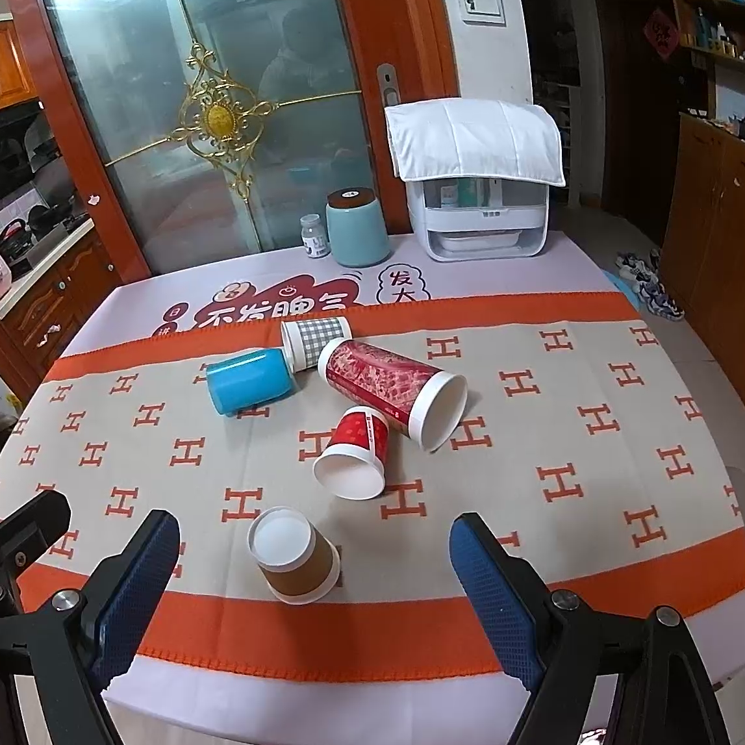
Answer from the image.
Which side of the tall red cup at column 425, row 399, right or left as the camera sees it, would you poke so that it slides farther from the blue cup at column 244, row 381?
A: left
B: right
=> A: left
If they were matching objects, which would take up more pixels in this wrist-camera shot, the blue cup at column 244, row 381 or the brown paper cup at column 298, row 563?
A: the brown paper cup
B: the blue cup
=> A: the brown paper cup
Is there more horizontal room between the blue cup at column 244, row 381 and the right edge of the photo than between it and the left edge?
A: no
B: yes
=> B: yes
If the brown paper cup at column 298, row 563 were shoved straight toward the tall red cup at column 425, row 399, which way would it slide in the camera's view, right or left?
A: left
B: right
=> B: right
